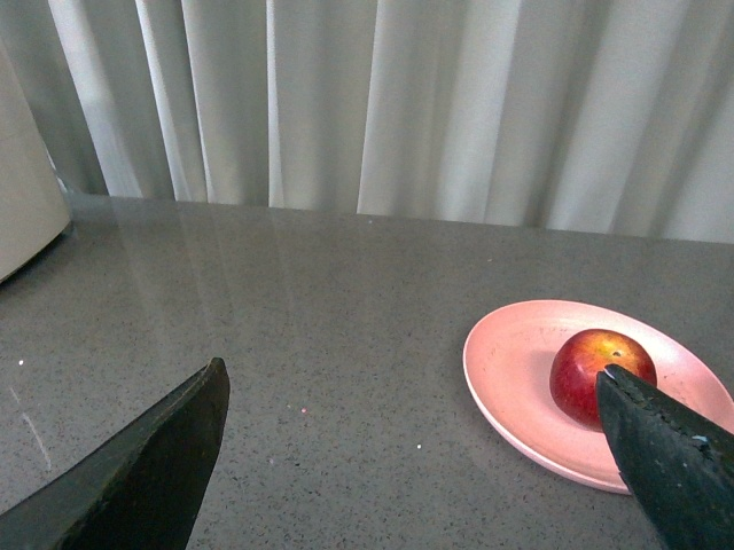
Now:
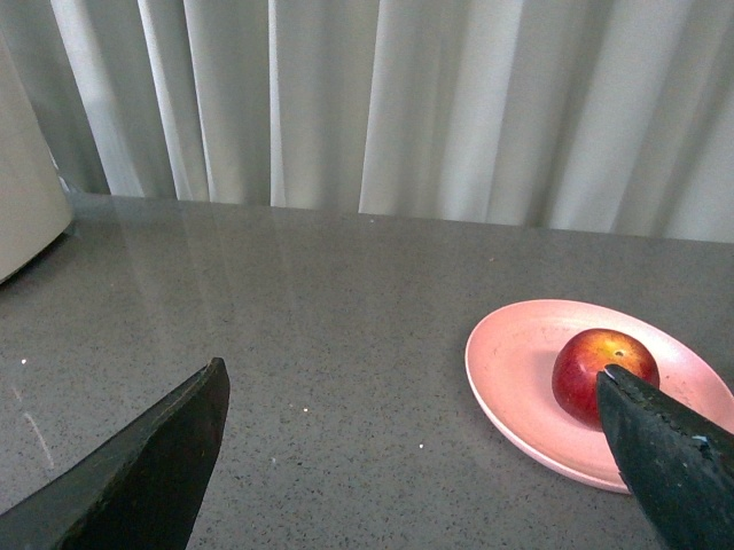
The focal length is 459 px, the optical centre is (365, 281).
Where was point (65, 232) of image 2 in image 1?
[63, 232]
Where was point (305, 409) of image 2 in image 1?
[303, 410]
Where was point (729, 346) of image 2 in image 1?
[727, 346]
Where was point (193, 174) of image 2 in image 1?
[191, 175]
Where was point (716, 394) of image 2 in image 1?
[713, 394]
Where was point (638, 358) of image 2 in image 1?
[635, 358]
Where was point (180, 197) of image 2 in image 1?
[178, 198]
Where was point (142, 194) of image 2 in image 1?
[141, 194]
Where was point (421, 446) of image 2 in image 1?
[419, 446]
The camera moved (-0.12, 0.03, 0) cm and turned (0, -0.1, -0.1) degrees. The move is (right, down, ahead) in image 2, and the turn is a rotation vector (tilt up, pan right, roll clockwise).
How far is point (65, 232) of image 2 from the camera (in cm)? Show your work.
Match in image 1: (63, 232)
Lens distortion: small
With the camera's turn undone = (63, 232) rotated by (0, 0.1, 0.1) degrees = (64, 232)
Shift in x = 64 - 65 = -1 px, too small to triangulate
Depth: about 71.3 cm
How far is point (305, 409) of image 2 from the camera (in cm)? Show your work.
Match in image 1: (303, 410)
Lens distortion: small
With the camera's turn undone = (303, 410) rotated by (0, 0.1, 0.1) degrees = (304, 410)
Shift in x = 304 - 305 = -1 px, too small to triangulate
Depth: about 40.6 cm
